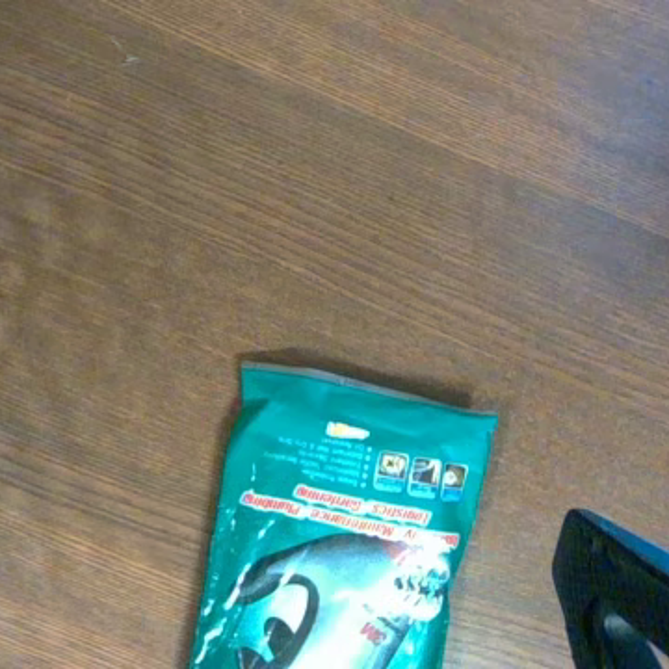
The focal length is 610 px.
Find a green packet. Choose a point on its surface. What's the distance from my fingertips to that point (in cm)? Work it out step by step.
Where the fingertips would meet: pixel (256, 548), depth: about 9.5 cm
Green packet: pixel (357, 458), depth: about 31.3 cm
Forward = object depth - fingertip depth = 31.3 - 9.5 = 21.8 cm
Right of the fingertips: about 5.0 cm
Down from the fingertips: about 3.0 cm
Straight-line distance = sqrt(forward^2 + right^2 + down^2) = sqrt(21.8^2 + 5.0^2 + 3.0^2) = 22.6 cm
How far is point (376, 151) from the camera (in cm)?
35.3
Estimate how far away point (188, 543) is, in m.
0.33
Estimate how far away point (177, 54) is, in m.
0.35
